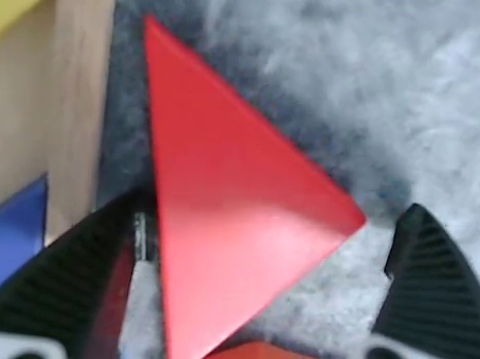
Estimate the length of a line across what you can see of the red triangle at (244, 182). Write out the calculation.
Actual span ≈ 3.9 cm
Edge pixels: (156, 189), (328, 176)
Span in the image = √((328 - 156)² + (189 - 176)²) = 172 px
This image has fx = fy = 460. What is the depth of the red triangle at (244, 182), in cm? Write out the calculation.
Distance = focal length · actual span / span in the image = 460 · 3.9 / 172 = 10.4 cm
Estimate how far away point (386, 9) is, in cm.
9.9
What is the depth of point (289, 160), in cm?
10.1
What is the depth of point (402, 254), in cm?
9.8
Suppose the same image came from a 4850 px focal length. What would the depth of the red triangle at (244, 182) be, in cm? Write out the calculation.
Distance = focal length · actual span / span in the image = 4850 · 3.9 / 172 = 110.0 cm
